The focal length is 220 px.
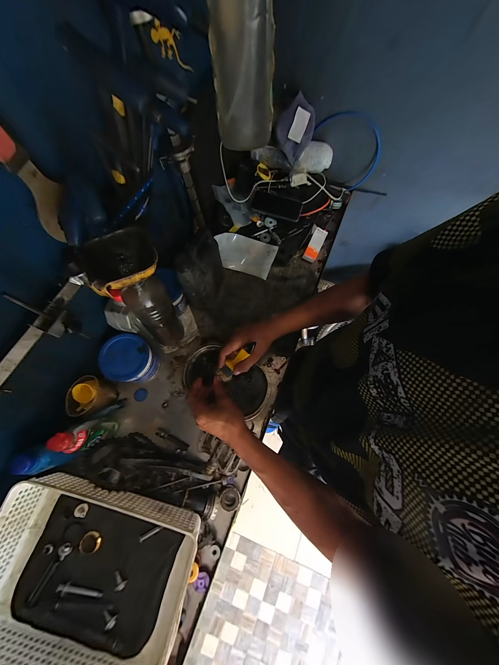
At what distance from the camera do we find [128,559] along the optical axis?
410mm

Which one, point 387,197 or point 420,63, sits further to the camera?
point 387,197

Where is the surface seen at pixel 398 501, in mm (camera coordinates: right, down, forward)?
(142, 162, 212)

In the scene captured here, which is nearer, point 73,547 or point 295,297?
point 73,547

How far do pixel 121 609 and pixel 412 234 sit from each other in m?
1.281

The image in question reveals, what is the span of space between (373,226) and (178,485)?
3.459 ft

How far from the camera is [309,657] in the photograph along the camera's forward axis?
101.9 centimetres

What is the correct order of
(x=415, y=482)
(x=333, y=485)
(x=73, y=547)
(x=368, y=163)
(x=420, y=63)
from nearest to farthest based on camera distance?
(x=415, y=482)
(x=333, y=485)
(x=73, y=547)
(x=420, y=63)
(x=368, y=163)

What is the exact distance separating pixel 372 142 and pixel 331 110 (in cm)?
14.9

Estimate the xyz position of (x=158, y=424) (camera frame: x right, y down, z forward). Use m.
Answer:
(-0.222, 0.225, 0.539)

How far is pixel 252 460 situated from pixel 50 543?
1.333ft

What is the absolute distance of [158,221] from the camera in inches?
21.73

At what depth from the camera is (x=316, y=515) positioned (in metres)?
0.332

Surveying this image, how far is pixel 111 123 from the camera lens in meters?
0.291

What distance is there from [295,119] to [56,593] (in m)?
1.163

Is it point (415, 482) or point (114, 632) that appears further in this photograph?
point (114, 632)

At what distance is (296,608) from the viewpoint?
1063 mm

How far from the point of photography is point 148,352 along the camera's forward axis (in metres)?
0.501

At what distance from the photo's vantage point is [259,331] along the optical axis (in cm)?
47.9

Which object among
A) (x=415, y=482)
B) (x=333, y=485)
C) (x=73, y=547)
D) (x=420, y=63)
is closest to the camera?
(x=415, y=482)

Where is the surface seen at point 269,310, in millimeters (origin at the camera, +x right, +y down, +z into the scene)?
(59, -63, 636)

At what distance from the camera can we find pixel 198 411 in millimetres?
409

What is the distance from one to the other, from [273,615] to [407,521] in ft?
4.726
